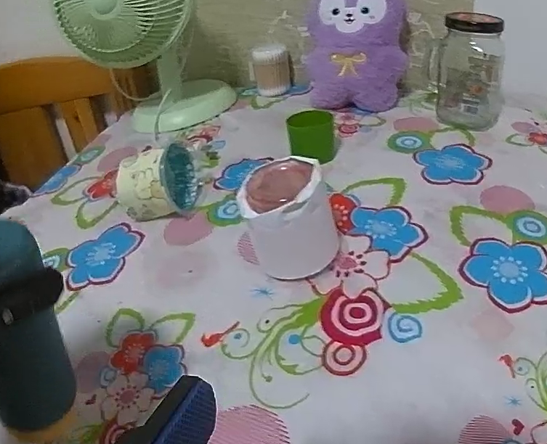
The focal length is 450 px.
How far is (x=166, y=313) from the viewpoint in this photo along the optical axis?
33.7 cm

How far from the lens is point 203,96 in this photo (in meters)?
0.670

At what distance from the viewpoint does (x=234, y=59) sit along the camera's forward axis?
0.726m

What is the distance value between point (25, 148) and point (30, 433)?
3.152ft

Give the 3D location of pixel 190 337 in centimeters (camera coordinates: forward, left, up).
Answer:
(31.4, 6.2, -8.1)

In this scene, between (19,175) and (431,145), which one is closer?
(431,145)

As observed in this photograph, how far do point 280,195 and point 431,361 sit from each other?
15.1 cm

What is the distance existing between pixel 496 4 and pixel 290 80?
344 mm

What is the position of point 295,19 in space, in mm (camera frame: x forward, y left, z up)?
(651, -19, 317)

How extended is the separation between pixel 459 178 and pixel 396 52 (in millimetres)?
229

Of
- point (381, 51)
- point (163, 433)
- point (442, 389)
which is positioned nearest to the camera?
point (163, 433)

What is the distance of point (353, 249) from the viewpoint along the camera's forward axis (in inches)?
14.18

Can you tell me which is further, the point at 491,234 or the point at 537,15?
the point at 537,15

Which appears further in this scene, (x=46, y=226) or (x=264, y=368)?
(x=46, y=226)

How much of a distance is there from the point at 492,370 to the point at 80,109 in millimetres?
884

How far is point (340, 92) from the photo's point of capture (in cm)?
58.2

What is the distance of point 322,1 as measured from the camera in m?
0.561

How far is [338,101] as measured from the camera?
59.3 cm

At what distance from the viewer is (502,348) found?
25.3cm

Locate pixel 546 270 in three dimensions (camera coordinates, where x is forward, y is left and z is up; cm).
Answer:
(29.9, -21.1, -3.7)

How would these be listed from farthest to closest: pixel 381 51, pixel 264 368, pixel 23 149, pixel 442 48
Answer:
pixel 23 149
pixel 381 51
pixel 442 48
pixel 264 368

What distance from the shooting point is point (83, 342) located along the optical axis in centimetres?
32.9

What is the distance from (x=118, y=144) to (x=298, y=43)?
31.7 centimetres
